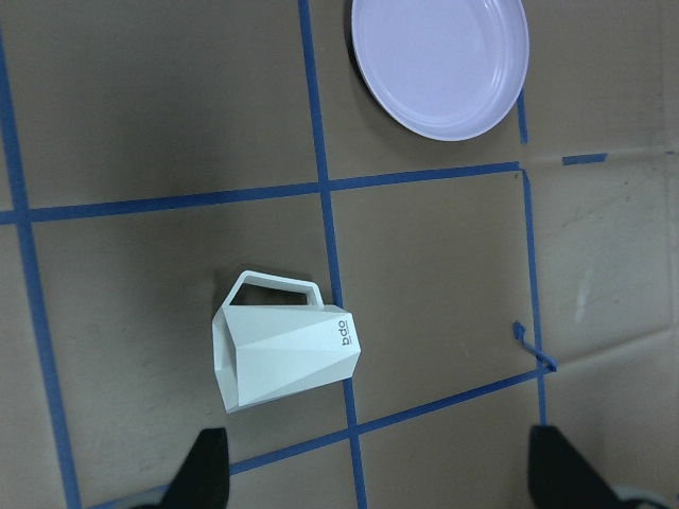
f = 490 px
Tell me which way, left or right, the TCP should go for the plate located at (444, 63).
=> Easy: right.
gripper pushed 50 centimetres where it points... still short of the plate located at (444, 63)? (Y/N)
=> N
